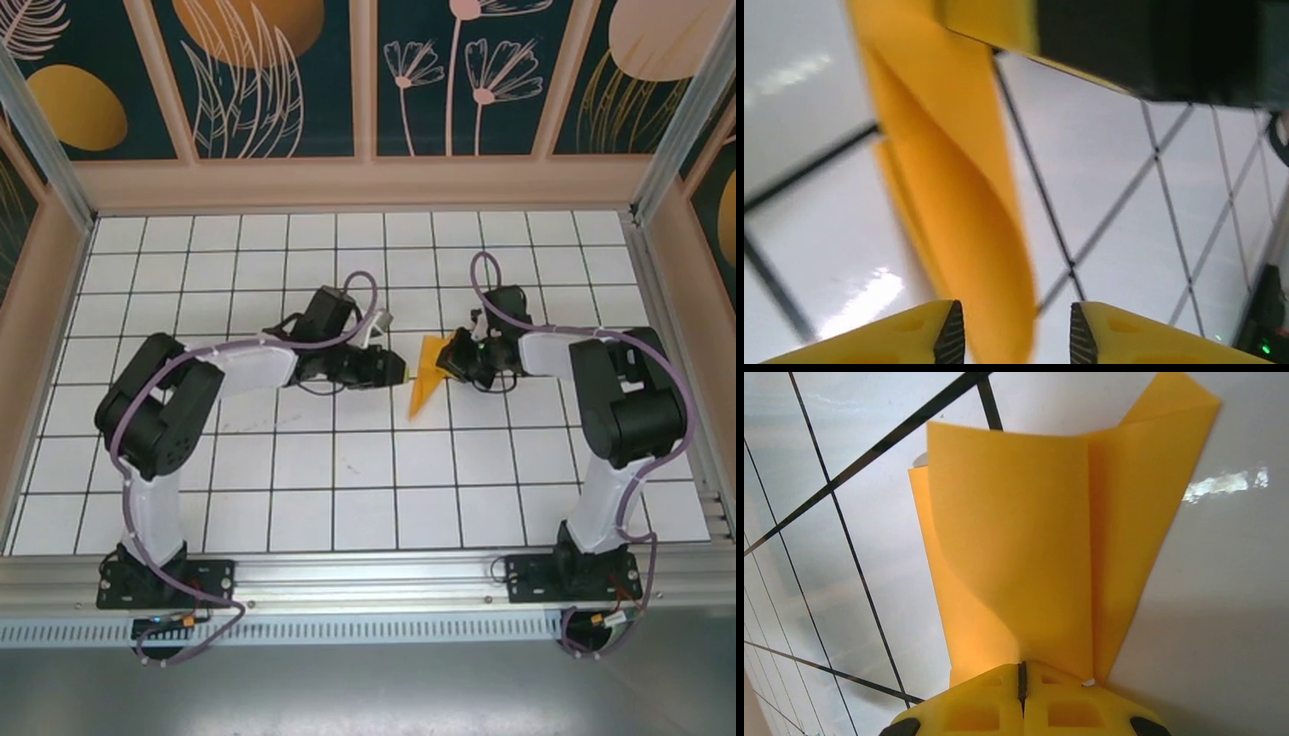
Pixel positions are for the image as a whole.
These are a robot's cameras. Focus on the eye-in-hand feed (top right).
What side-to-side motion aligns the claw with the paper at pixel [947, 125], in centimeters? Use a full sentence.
The horizontal offset in the image from the tool tip to the paper at pixel [947, 125] is 2.1 cm left.
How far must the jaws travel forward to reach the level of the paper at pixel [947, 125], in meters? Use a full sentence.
Moving straight along its axis, the tool tip reaches the level of the paper at pixel [947, 125] after 0.066 m.
